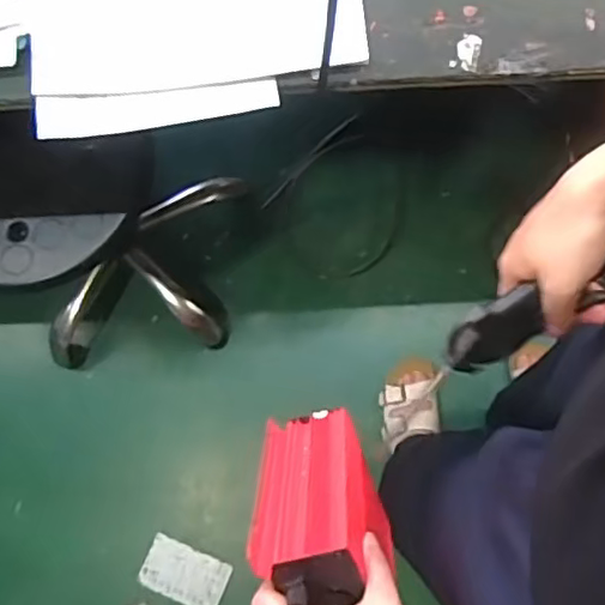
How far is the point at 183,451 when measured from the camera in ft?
4.215

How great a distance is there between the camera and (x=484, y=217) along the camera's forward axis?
127.7cm

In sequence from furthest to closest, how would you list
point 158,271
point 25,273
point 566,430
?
point 158,271, point 25,273, point 566,430

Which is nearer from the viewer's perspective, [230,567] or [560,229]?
[560,229]

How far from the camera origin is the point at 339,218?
4.228ft

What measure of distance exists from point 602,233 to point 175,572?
104.6 centimetres

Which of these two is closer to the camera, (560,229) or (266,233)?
(560,229)

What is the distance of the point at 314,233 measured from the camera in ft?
4.225

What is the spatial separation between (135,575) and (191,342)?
1.306 ft

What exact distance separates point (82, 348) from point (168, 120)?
789 millimetres

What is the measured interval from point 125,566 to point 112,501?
0.355 ft

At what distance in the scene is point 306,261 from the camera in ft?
4.236

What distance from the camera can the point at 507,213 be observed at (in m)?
1.272

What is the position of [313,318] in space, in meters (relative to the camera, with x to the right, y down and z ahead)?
(0.021, 0.027, 1.298)

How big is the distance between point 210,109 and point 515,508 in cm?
40.2

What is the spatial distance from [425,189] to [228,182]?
36.3cm

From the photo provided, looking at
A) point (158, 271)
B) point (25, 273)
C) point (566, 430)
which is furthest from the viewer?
point (158, 271)

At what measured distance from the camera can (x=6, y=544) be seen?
49.58 inches

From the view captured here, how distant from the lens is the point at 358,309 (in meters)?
1.288

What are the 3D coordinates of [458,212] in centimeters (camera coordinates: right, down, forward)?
(29.0, -16.7, 128.4)

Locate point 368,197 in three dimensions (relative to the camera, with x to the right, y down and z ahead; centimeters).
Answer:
(12.2, -19.6, 128.9)

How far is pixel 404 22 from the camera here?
609 mm

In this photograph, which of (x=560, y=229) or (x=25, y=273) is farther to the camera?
(x=25, y=273)
